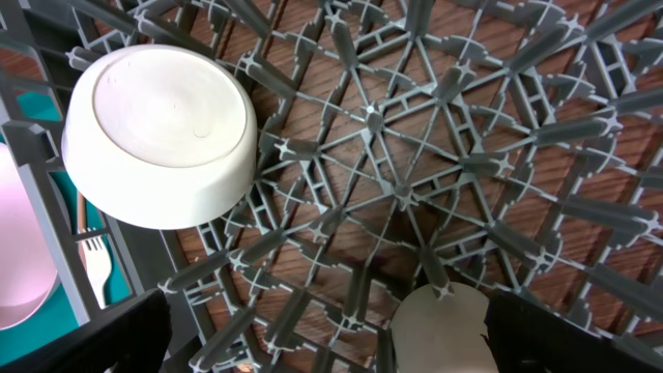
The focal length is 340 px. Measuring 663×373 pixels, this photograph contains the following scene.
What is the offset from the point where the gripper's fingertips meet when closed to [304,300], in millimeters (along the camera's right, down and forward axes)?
(-19, 56, 168)

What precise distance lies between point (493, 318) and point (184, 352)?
0.270 meters

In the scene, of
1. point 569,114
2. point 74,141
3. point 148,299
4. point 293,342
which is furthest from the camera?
point 293,342

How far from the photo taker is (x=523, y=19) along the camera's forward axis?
0.771ft

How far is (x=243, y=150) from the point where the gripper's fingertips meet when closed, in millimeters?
132

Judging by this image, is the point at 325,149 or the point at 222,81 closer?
the point at 222,81

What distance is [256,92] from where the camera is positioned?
280 millimetres

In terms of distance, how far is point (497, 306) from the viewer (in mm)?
90

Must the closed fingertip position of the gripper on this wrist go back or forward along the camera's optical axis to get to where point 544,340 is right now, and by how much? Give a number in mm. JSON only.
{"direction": "back", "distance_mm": 24}

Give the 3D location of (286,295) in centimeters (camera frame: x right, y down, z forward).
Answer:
(-3.5, 9.3, 28.2)

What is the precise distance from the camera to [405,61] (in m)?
0.254

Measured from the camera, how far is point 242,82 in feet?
0.877

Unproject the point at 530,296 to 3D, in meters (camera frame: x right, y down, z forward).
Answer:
(0.148, 0.082, 0.244)

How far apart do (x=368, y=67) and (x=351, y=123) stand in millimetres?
44

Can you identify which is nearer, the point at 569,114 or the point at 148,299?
the point at 148,299

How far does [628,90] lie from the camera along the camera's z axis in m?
0.226

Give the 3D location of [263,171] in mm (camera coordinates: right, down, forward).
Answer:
(-52, -11, 270)

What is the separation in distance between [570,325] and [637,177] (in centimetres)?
23.3

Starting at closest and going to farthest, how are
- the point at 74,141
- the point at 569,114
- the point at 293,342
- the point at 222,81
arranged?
the point at 74,141
the point at 222,81
the point at 569,114
the point at 293,342

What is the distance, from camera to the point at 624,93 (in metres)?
0.226

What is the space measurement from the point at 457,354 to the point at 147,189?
0.180 metres

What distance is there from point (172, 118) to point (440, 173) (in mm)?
185

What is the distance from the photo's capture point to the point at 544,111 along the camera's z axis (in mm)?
236

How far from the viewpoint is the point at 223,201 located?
0.702 ft

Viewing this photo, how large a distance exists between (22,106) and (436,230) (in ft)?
1.262

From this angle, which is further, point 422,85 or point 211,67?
point 422,85

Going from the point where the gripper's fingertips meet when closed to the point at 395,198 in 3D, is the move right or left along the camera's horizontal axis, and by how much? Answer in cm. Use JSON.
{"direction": "right", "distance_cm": 5.1}
